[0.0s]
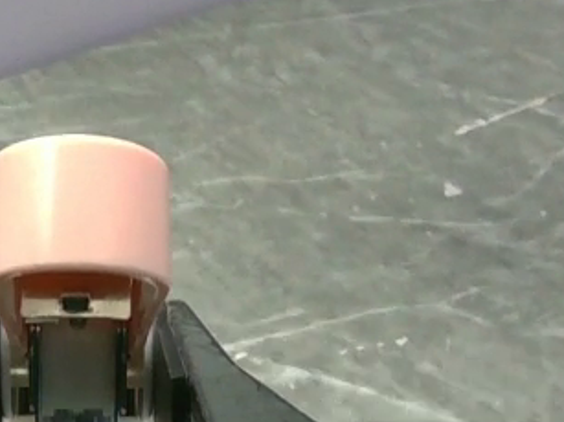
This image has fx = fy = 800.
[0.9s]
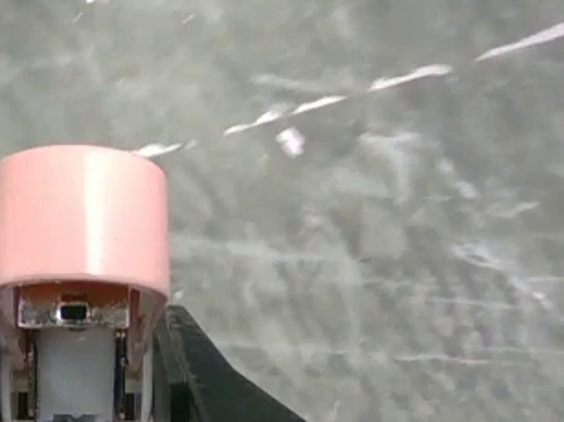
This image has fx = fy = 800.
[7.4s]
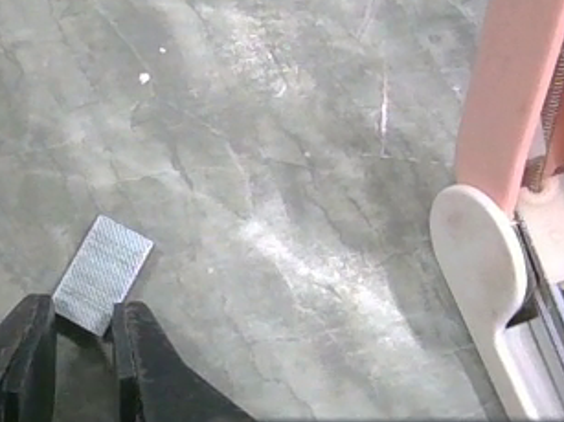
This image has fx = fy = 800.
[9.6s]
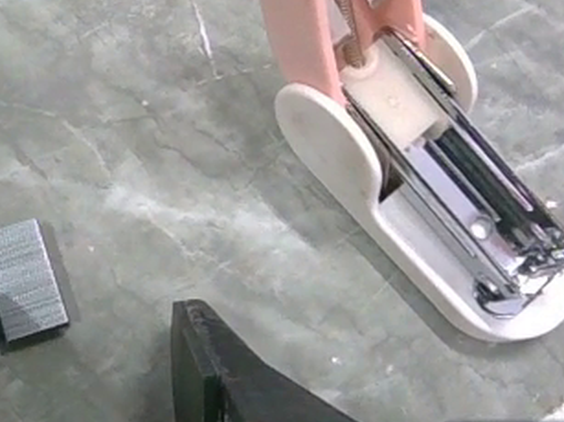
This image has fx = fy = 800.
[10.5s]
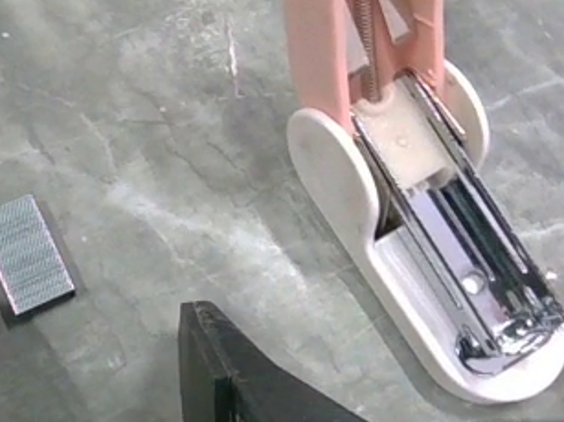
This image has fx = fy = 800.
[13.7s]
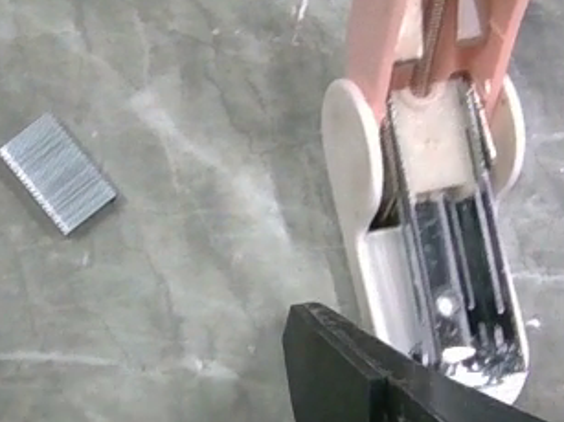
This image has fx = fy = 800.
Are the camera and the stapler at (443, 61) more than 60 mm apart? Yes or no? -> yes
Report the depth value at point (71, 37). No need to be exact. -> about 157 mm
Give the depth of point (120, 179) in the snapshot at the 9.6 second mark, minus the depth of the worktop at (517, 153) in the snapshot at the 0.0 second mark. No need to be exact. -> -406 mm
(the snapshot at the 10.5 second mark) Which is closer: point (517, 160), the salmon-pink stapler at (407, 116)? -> the salmon-pink stapler at (407, 116)
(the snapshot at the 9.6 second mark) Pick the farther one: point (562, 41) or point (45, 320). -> point (562, 41)
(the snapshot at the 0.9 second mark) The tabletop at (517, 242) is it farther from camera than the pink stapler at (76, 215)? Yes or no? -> yes
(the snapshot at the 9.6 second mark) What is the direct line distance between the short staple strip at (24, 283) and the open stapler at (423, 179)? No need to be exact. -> about 77 mm
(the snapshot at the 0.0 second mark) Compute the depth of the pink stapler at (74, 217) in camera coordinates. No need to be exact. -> about 112 mm
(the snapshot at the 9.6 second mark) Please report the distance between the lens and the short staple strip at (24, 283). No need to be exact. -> about 149 mm
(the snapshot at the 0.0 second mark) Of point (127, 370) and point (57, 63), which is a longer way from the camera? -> point (57, 63)
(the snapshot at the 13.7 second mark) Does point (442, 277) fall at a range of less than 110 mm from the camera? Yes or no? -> no
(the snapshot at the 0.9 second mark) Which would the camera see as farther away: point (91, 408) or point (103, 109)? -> point (103, 109)
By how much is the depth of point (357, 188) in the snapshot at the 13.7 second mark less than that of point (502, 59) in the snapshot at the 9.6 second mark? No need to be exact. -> 34 mm
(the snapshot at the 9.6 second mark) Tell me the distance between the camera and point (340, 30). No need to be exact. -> about 139 mm
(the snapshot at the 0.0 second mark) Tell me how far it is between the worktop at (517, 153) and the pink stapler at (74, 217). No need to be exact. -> about 488 mm
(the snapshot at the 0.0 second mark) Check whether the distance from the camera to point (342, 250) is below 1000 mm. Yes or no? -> yes
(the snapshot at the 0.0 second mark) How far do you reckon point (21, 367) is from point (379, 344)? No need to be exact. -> about 312 mm
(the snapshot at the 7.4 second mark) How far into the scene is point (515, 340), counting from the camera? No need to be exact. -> about 160 mm
